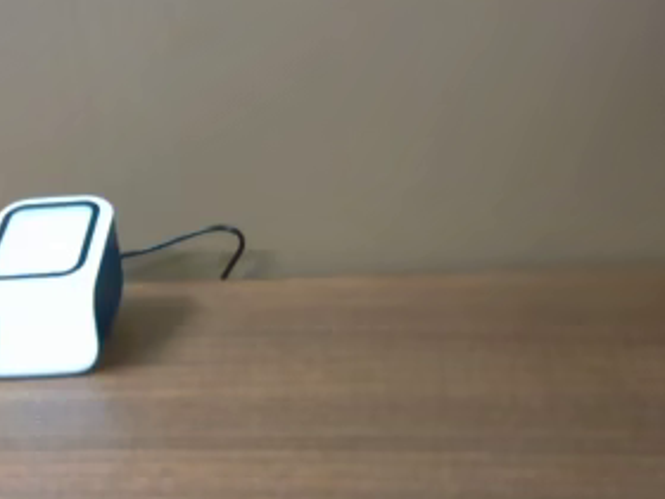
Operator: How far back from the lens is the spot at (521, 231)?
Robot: Approx. 62.5 centimetres
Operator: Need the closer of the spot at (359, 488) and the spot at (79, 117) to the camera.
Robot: The spot at (359, 488)
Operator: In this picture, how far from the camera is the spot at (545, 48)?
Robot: Approx. 57.1 centimetres
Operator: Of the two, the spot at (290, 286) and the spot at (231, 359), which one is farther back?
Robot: The spot at (290, 286)
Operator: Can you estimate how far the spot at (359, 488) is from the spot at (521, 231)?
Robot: Approx. 30.5 centimetres
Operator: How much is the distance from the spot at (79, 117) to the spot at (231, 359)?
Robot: Approx. 24.0 centimetres
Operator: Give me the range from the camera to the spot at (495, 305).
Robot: Approx. 57.4 centimetres
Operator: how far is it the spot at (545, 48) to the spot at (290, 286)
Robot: Approx. 26.3 centimetres
